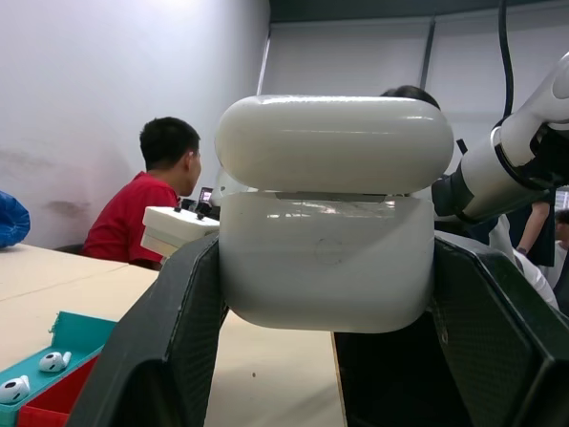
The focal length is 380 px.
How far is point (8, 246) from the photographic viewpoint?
2.424 ft

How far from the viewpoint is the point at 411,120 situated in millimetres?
76

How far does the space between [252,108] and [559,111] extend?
25.2cm

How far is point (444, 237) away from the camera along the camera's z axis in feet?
0.295

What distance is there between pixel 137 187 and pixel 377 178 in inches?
41.42

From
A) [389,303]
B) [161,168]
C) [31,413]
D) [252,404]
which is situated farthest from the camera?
[161,168]

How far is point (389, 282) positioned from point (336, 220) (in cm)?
1.8

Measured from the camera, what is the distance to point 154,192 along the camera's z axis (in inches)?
40.76

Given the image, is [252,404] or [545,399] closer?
[545,399]

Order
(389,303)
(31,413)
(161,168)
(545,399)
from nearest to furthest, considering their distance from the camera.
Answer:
(545,399), (389,303), (31,413), (161,168)

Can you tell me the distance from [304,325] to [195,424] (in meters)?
0.031

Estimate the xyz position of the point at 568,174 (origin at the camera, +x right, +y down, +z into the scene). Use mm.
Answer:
(197, -27, 259)

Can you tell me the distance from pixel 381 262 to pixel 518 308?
28mm

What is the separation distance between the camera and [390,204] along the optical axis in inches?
3.36

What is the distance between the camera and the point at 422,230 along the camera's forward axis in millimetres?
84

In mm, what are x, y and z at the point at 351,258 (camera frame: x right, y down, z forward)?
(15, 10, 83)

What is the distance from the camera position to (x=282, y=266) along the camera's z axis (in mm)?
84

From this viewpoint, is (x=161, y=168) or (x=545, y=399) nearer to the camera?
(x=545, y=399)

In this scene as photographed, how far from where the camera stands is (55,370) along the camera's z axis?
0.283 m

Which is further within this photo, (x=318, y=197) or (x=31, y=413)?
(x=31, y=413)

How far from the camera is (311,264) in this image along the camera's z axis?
8.3 cm

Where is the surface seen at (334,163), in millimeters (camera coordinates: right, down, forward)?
(10, -10, 79)

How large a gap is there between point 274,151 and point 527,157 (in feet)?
0.883
